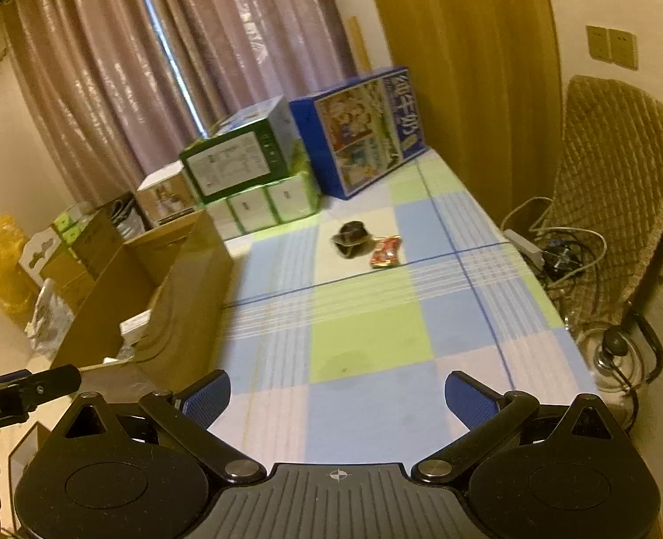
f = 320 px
(1) Between the spot at pixel x=179, y=144 and the spot at pixel x=396, y=439, which is further from where the shot was taken? Reply in plain English.
Solution: Of the pair the spot at pixel x=396, y=439 and the spot at pixel x=179, y=144, the one farther out is the spot at pixel x=179, y=144.
(2) please estimate depth for the spot at pixel x=155, y=148
No need to be exact. Reply in plain English.
Solution: The picture puts the spot at pixel x=155, y=148 at a depth of 158 cm.
(3) Taking the spot at pixel x=189, y=443 as the reference, how far behind it is the spot at pixel x=413, y=88 in depth? No need to be exact. Reply in plain English.
Solution: The extra depth of the spot at pixel x=413, y=88 over the spot at pixel x=189, y=443 is 63 cm.
(4) Which is the more faraway one, the spot at pixel x=519, y=396 or the spot at pixel x=254, y=44? Reply in plain English.
Solution: Of the pair the spot at pixel x=519, y=396 and the spot at pixel x=254, y=44, the one farther out is the spot at pixel x=254, y=44.
(5) Please give distance of the spot at pixel x=413, y=88 from the spot at pixel x=155, y=148. No need to be exact. Reply in plain English.
Solution: The spot at pixel x=155, y=148 lies at a distance from the spot at pixel x=413, y=88 of about 149 cm.
